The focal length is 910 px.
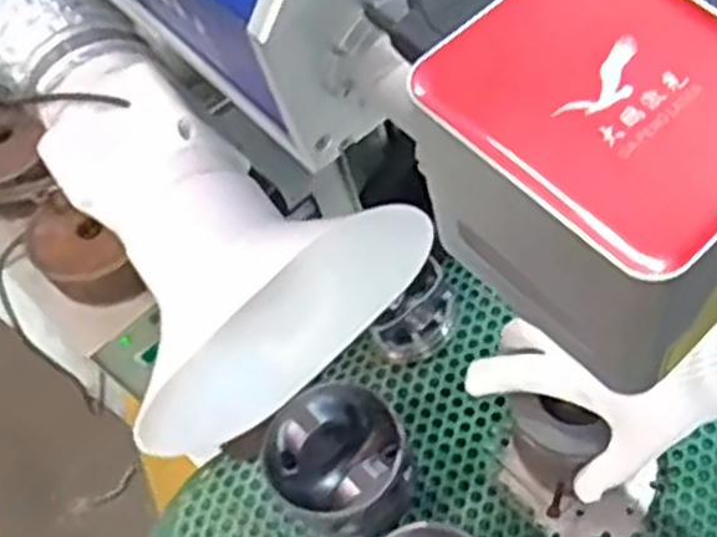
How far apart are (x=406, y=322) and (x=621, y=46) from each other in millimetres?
402

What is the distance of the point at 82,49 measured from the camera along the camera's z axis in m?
0.56

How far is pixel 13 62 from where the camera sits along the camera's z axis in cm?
58.3

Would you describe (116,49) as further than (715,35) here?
Yes

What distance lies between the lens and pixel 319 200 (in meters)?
0.67

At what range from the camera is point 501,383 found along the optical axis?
562mm

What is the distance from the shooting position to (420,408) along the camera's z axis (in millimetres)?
680

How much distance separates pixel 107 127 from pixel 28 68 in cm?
8.4

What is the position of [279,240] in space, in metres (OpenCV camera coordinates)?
(-0.037, -0.014, 0.486)

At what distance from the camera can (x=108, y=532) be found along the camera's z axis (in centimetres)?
170.3

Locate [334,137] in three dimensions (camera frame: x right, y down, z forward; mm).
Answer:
(-9, -62, 445)

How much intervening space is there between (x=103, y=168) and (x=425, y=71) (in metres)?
0.27

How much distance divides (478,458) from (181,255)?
27.1 centimetres

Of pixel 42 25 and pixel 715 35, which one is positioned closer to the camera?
pixel 715 35

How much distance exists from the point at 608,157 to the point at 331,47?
0.16 m

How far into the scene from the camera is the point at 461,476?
0.65 metres

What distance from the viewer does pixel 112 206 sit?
1.711 ft

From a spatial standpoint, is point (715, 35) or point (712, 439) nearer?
point (715, 35)

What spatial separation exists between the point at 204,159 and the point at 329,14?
0.16m

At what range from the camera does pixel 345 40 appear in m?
0.40

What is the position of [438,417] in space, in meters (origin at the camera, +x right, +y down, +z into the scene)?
(0.061, 0.110, 0.673)
